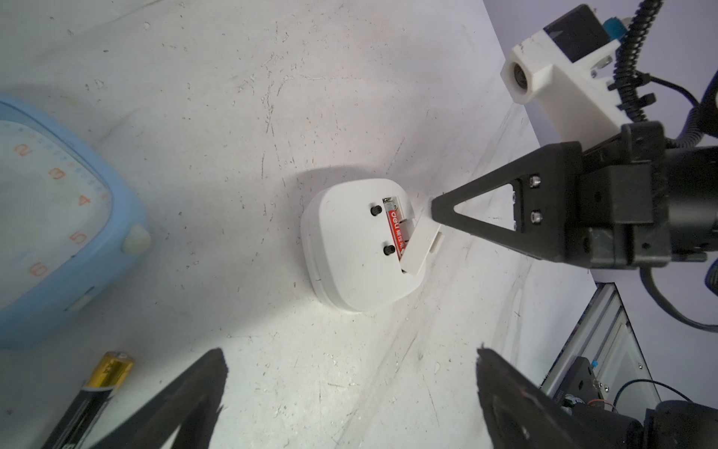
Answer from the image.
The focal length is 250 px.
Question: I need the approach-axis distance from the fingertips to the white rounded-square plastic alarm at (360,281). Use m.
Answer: about 0.075 m

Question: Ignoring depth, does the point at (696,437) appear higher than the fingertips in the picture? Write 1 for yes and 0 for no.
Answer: 0

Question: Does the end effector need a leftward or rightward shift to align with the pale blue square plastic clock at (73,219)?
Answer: left

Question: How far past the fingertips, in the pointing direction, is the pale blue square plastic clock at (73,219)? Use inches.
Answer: about 1.5 in

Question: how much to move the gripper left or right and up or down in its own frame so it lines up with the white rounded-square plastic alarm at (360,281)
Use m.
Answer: right: 0.005 m and down: 0.025 m

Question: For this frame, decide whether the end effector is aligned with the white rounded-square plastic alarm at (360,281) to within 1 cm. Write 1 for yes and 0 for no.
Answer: 0

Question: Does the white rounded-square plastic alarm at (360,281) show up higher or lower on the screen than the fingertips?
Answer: higher

